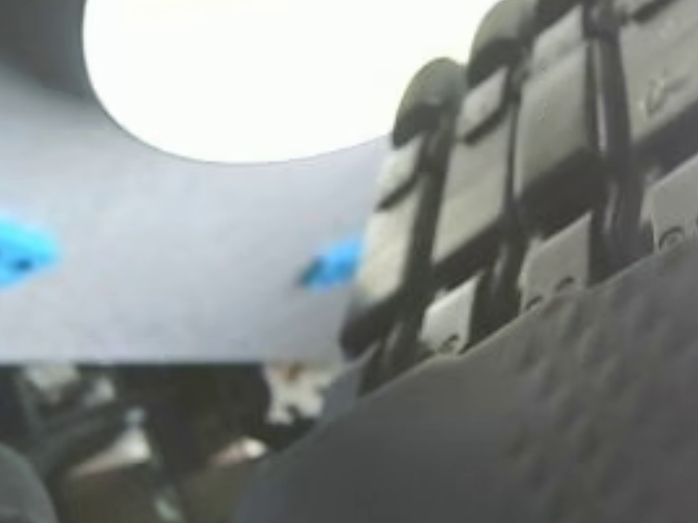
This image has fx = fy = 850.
Judging by eye, the surface at (282, 321) is 59 cm from the camera.
Measured point to point, the surface at (128, 323) and the surface at (282, 321) are 15 cm apart.
The distance from the camera to the surface at (225, 136) is 26 cm.
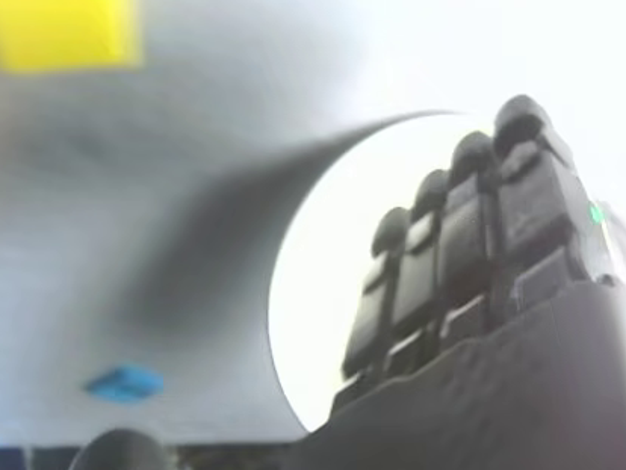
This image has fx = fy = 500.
Judging by eye, the surface at (442, 38) is 20 cm from the camera.
Measured point to point, the surface at (265, 52) and the surface at (288, 135) are 4 cm apart.
The distance from the camera to the surface at (593, 2) is 21 cm.
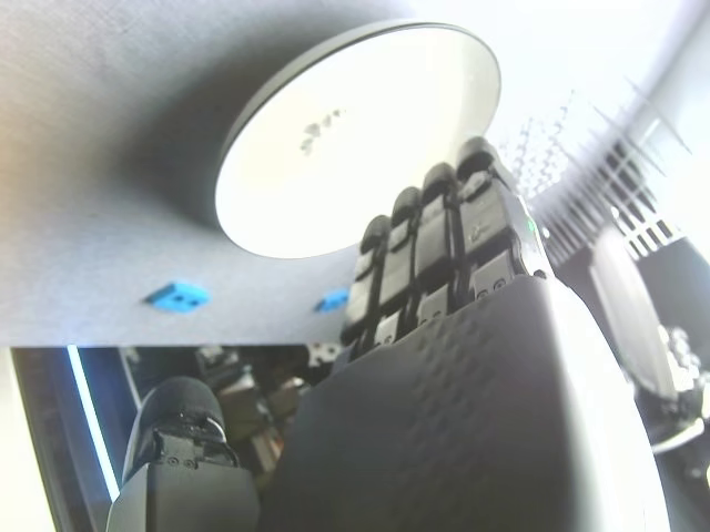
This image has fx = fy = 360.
Judging by eye, the surface at (112, 428) is 49 cm from the camera.
Measured point to point, the surface at (112, 428) and the surface at (79, 502) are 10 cm apart.
The distance from the camera to the surface at (79, 502) is 41 cm.
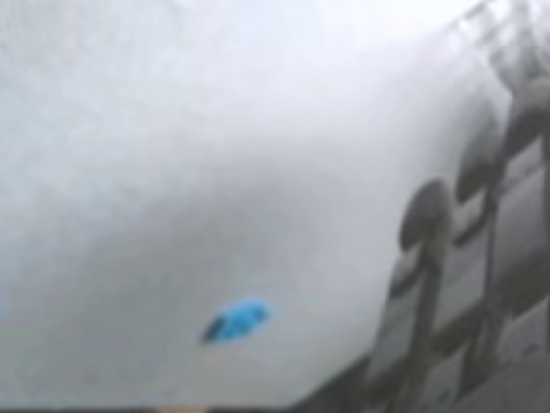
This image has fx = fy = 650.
Judging by eye, the surface at (191, 90) is 31 cm from the camera.
Measured point to point, the surface at (328, 159) and the surface at (318, 243) are 11 cm apart.
The distance from the camera to the surface at (378, 54) is 36 cm.
